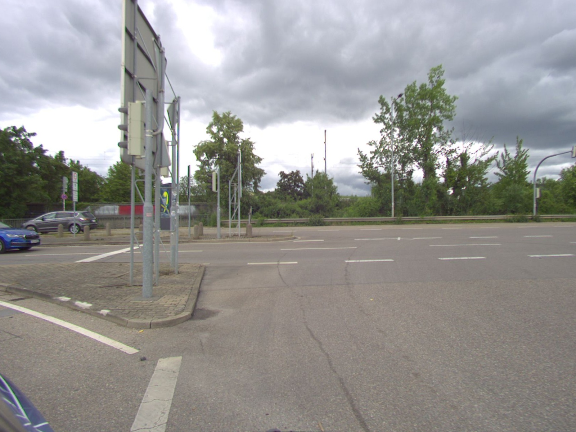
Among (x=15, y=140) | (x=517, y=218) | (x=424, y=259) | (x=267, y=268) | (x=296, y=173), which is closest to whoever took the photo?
(x=267, y=268)

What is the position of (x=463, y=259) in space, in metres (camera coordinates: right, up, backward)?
(5.06, -1.21, -10.21)

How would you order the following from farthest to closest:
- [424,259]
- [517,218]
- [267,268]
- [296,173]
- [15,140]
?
1. [296,173]
2. [517,218]
3. [15,140]
4. [424,259]
5. [267,268]

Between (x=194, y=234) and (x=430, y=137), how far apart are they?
25246mm

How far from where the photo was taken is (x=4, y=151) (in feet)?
96.5

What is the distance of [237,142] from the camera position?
1292 inches

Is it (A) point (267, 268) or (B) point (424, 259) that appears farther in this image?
(B) point (424, 259)

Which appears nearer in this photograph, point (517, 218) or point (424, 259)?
point (424, 259)

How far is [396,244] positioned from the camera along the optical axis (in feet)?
45.9

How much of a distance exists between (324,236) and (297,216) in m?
13.7

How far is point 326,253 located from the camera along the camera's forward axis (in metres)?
12.1

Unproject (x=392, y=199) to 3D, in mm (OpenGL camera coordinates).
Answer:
(9760, 1485, -33065)

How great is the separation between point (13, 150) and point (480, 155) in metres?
42.5

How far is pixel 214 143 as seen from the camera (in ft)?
103

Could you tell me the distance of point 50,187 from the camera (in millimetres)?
35414

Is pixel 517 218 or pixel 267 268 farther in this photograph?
pixel 517 218

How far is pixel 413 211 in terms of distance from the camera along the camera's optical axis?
34.6 meters

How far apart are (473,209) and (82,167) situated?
4923 cm

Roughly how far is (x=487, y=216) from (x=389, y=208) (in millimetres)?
9108

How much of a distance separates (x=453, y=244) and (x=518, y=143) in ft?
98.7

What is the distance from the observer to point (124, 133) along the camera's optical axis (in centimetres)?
710

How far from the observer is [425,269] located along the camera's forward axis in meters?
8.48

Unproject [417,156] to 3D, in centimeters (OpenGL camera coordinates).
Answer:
(1221, 541, -3352)
